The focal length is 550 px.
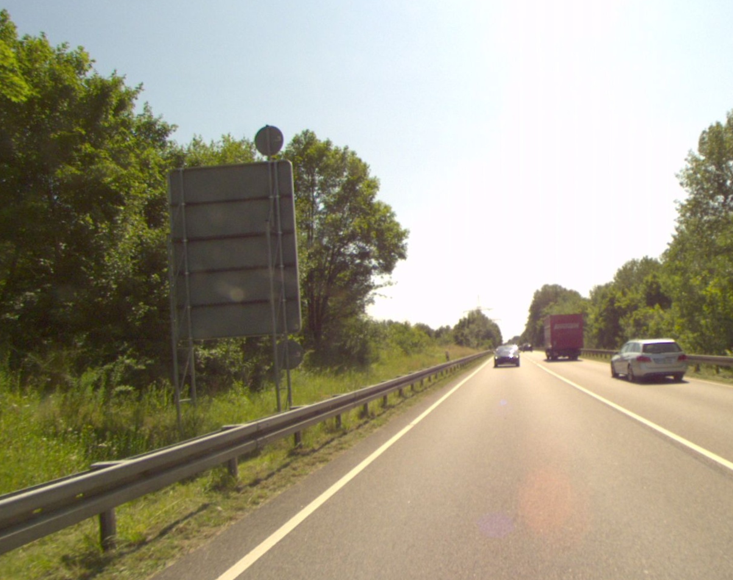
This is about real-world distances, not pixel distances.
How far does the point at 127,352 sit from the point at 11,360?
6.56 feet

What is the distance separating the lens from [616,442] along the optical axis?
7995 mm

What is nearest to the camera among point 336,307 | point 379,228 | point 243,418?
point 243,418

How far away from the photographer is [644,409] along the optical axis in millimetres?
11441

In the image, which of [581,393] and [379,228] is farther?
[379,228]

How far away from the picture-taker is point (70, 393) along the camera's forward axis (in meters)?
11.6

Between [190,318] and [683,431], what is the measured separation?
965 cm

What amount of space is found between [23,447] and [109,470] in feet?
5.63

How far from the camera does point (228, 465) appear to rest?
610 centimetres

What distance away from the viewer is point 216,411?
533 inches

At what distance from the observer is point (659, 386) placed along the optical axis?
1642cm

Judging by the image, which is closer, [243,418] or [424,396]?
[243,418]

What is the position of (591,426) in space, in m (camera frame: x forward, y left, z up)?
(9.71, -4.27, -2.56)

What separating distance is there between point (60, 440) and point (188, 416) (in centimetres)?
319

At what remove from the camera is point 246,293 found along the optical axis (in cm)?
1190

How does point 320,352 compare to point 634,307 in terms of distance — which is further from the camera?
point 634,307

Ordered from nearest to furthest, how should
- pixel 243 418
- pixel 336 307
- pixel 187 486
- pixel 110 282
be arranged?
pixel 187 486, pixel 243 418, pixel 110 282, pixel 336 307

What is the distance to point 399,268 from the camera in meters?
30.4

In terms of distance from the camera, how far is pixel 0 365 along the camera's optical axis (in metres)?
13.0

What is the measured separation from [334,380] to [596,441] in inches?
551

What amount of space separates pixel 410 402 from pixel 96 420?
24.5 feet

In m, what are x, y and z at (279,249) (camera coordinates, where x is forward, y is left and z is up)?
(11.70, 1.51, 0.75)

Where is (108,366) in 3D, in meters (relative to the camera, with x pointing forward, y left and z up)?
(13.08, 5.06, -1.64)
